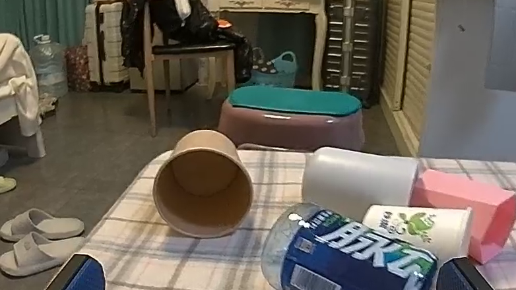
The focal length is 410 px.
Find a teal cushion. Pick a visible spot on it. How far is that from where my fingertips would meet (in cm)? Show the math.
Where the fingertips would meet: at (268, 249), depth ≈ 13.1 cm
Teal cushion: at (295, 101), depth ≈ 94.1 cm
Forward = object depth - fingertip depth = 94.1 - 13.1 = 81.0 cm
Right of the fingertips ≈ 6.1 cm
Down from the fingertips ≈ -13.3 cm
Straight-line distance = sqrt(forward^2 + right^2 + down^2) = sqrt(81.0^2 + 6.1^2 + (-13.3)^2) = 82.3 cm
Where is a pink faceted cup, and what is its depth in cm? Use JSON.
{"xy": [490, 206], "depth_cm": 30.2}
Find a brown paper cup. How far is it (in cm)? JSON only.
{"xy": [204, 184], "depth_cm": 42.5}
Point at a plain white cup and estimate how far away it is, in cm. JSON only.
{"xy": [361, 179], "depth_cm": 35.5}
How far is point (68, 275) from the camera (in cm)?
9.0
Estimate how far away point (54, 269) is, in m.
1.003
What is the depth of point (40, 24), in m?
3.136
